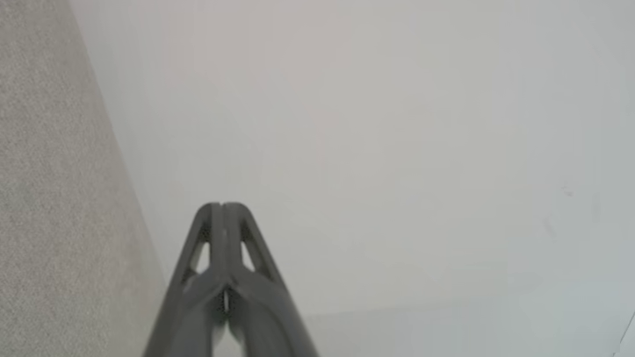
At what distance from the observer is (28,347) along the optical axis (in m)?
0.220

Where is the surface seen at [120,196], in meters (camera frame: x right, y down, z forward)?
(-0.187, 0.018, 0.390)

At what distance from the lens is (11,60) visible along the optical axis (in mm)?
228

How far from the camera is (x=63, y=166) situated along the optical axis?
0.909 feet

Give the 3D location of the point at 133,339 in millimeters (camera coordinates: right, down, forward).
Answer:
(-165, 147, 376)

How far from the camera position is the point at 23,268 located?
220 mm

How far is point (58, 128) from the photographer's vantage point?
10.92 inches

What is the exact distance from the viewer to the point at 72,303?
0.272 metres

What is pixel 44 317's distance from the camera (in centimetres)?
23.7

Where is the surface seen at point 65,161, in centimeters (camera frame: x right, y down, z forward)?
(-17.8, -1.1, 28.0)

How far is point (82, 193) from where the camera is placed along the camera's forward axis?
30.4 cm

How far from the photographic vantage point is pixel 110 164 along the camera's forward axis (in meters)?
0.376
